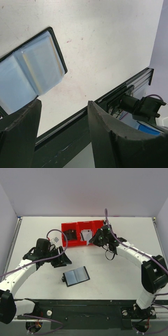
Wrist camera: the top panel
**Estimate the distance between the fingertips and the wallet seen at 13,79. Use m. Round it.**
0.13 meters

